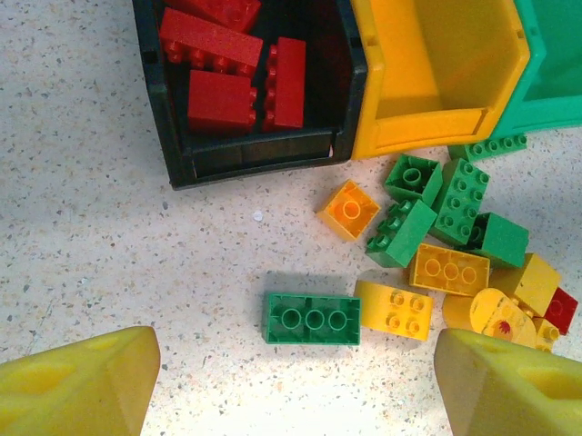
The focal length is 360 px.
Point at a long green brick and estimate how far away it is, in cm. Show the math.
Pixel: (312, 319)
Opposite edges: (262, 318), (360, 319)
Span in pixels = sqrt((360 - 262)^2 + (319 - 318)^2) = 98 px
True span: about 6.7 cm
Depth = focal length * true span / span in pixels = 360 * 6.7 / 98 = 24.6 cm
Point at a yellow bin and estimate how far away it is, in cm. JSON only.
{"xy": [436, 118], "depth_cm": 25.0}
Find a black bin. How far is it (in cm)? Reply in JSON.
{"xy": [264, 163], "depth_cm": 22.8}
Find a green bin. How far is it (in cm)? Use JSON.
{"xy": [546, 100], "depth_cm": 27.6}
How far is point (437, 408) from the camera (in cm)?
26.9
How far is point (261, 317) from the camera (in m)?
0.245
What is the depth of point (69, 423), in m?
0.060
